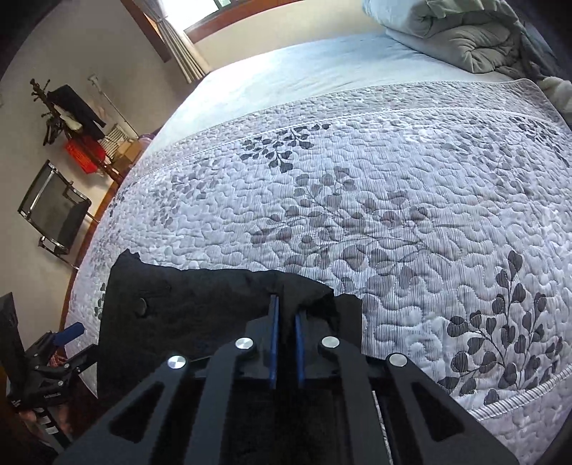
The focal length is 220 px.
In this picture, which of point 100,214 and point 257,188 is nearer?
point 257,188

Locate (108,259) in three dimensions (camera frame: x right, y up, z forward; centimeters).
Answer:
(-45.8, -4.3, 42.7)

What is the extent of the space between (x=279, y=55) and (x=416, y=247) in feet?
4.162

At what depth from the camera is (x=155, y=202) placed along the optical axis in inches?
18.41

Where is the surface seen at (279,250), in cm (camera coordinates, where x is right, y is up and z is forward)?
(-0.8, -0.9, 27.7)

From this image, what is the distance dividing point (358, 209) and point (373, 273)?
3.43 inches

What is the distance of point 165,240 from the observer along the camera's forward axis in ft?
1.216

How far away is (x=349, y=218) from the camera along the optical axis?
0.863ft

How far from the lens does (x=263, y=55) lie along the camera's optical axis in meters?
1.010

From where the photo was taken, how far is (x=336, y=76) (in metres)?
0.537

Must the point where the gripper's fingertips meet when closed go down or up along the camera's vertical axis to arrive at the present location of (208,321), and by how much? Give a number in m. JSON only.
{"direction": "down", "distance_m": 0.025}

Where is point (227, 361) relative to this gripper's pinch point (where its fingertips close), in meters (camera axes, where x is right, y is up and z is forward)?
(-0.020, -0.002, -0.067)

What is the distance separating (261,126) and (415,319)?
0.509 metres

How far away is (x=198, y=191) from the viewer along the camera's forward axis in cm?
41.5

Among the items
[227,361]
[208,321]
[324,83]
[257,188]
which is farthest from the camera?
[324,83]

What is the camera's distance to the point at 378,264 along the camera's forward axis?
0.222m

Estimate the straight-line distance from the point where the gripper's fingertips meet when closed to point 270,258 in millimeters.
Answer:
149

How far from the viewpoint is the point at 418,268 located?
0.655 feet

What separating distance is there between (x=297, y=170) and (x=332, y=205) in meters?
0.100

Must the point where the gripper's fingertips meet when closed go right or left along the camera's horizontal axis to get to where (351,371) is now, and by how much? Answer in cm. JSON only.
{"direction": "right", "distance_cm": 1.9}

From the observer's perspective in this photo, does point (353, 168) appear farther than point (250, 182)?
No

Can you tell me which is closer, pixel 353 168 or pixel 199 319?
pixel 199 319

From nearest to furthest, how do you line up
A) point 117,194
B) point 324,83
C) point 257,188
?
point 257,188, point 324,83, point 117,194

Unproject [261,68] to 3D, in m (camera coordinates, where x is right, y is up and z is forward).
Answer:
(-0.123, 0.869, 0.829)

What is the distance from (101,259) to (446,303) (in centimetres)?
72.0

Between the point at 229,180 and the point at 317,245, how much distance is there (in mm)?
233

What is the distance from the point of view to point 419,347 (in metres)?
0.163
